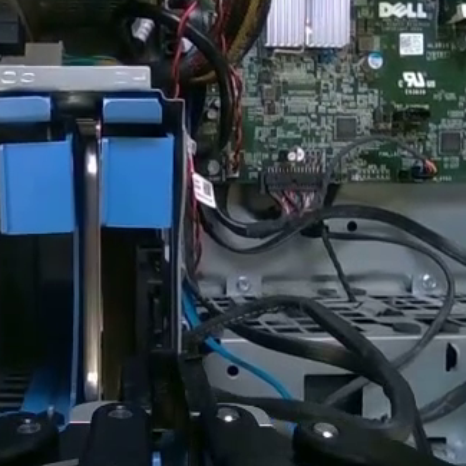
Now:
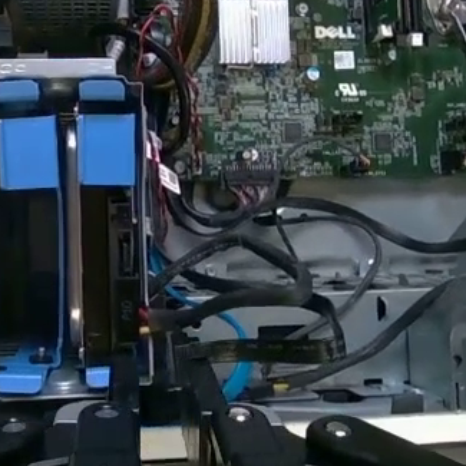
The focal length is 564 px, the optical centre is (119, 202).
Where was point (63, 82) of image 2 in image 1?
[83, 95]
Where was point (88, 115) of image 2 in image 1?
[113, 138]
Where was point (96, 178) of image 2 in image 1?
[123, 220]
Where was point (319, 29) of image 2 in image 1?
[384, 6]
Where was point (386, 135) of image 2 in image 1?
[455, 134]
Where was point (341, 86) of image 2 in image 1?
[406, 76]
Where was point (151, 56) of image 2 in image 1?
[187, 42]
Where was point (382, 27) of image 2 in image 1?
[462, 7]
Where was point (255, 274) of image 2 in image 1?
[294, 288]
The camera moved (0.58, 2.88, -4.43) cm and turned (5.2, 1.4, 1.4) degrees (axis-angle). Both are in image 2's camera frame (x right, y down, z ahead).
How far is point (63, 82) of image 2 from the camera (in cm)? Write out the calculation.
In image 1: (83, 95)
Lens distortion: small
With the camera's turn undone = (83, 95) rotated by (-5.2, -1.4, -1.4) degrees = (68, 148)
Shift in y = 148 − 82 = 66 px
Pixels from centre = 148 − 202 = -54 px
Depth = (focal length × move down − pixels from centre × move ahead) ÷ shift = (564 × 2.88 − (-54) × (-4.43)) ÷ 66 = (1624.32 − 239.22) ÷ 66 = 1385.1 ÷ 66 = 21.0 cm
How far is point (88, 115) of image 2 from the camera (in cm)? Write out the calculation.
In image 1: (113, 138)
Lens distortion: small
With the camera's turn undone = (113, 138) rotated by (-5.2, -1.4, -1.4) degrees = (98, 190)
Shift in y = 190 − 115 = 75 px
Pixels from centre = 190 − 202 = -12 px
Depth = (focal length × move down − pixels from centre × move ahead) ÷ shift = (564 × 2.88 − (-12) × (-4.43)) ÷ 75 = (1624.32 − 53.16) ÷ 75 = 1571.16 ÷ 75 = 20.9 cm
